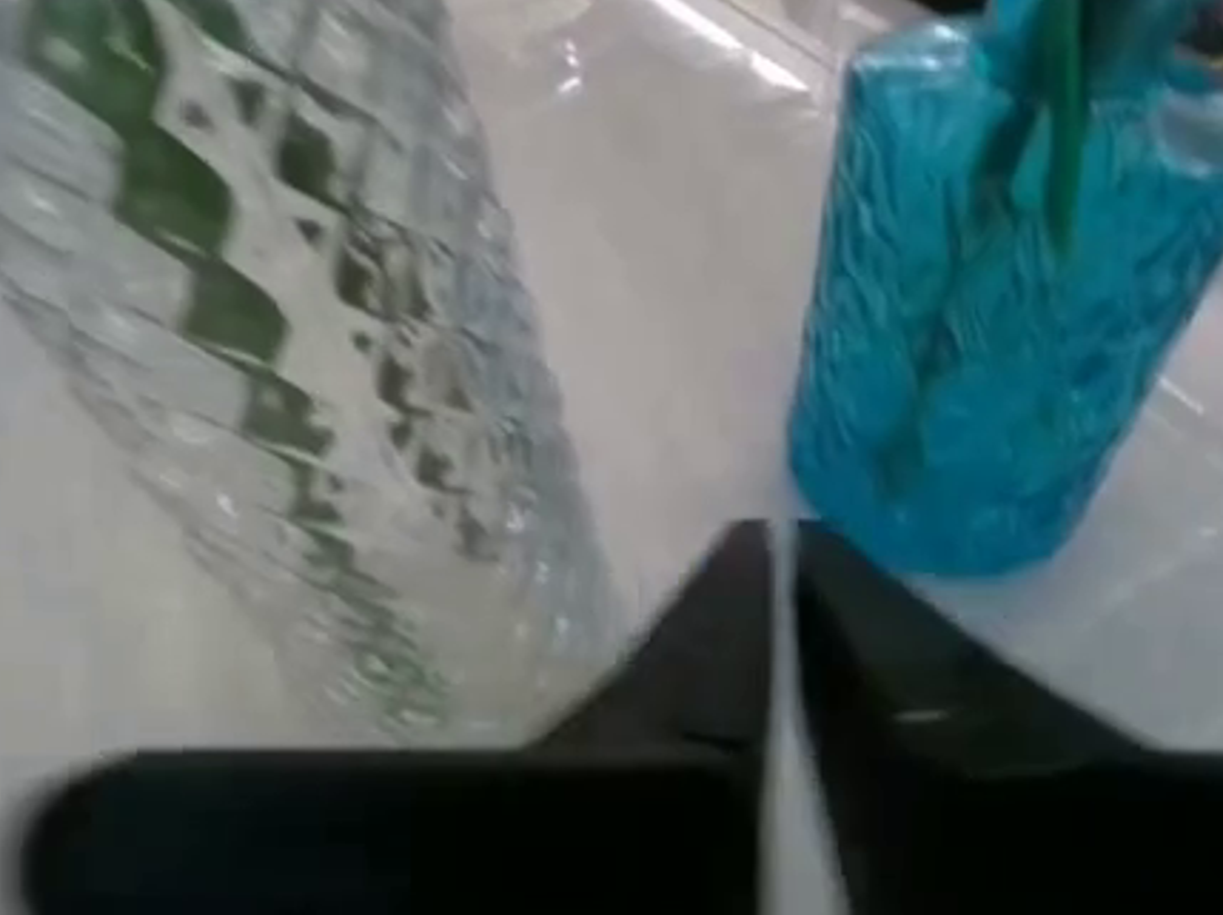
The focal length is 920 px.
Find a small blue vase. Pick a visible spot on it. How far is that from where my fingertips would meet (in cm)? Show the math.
Where the fingertips would meet: pixel (785, 561), depth ≈ 10.9 cm
Small blue vase: pixel (1013, 292), depth ≈ 14.3 cm
Ahead = object depth − fingertip depth = 14.3 − 10.9 = 3.4 cm
Right of the fingertips ≈ 3.9 cm
Down from the fingertips ≈ -3.6 cm
Straight-line distance = √(ahead² + right² + down²) = √(3.4² + 3.9² + (-3.6)²) = 6.3 cm
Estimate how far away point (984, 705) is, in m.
0.063
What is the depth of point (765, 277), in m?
0.246
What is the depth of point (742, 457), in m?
0.202
